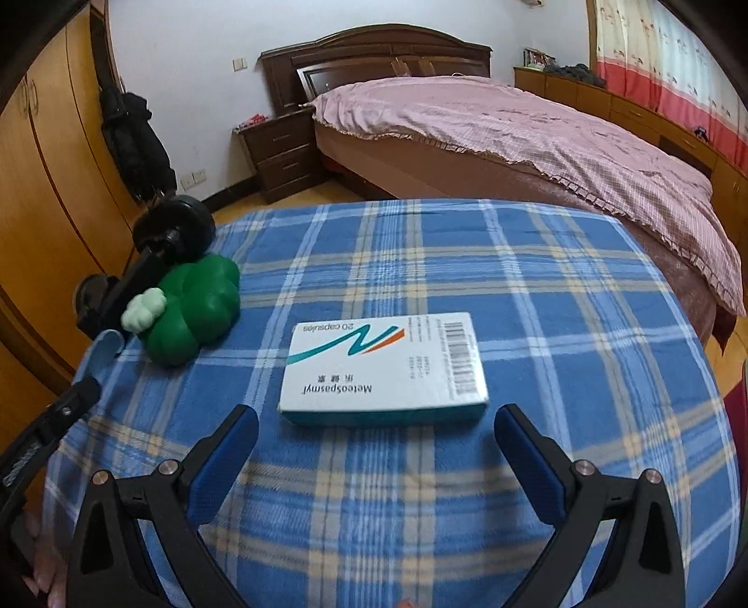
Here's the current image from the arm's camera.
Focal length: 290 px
- From the camera's point of view, is the bench at 561,290 or the nightstand at 280,155 farther away?
- The nightstand
- How far is the nightstand at 280,155 from the medicine box at 384,369? (Unit: inches)
- 66.4 inches
- Can I get the width of the medicine box at 384,369? (Unit: inches)
- 2.0 inches
- For the medicine box at 384,369 and the plaid-covered table at 537,261, which is farther from the camera?
- The plaid-covered table
- how long is the thing, the medicine box at 384,369
(Unit: inches)
- 3.5 inches
